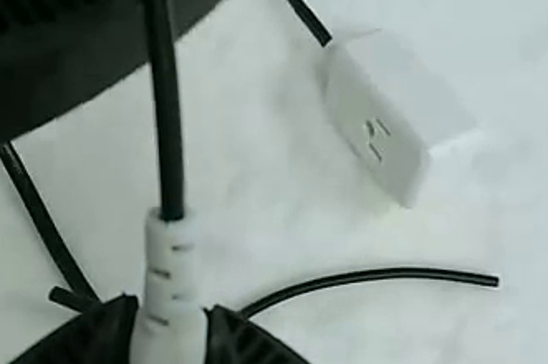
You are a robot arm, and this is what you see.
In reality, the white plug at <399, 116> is 3.1 cm wide.
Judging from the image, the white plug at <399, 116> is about 5.1 cm long.
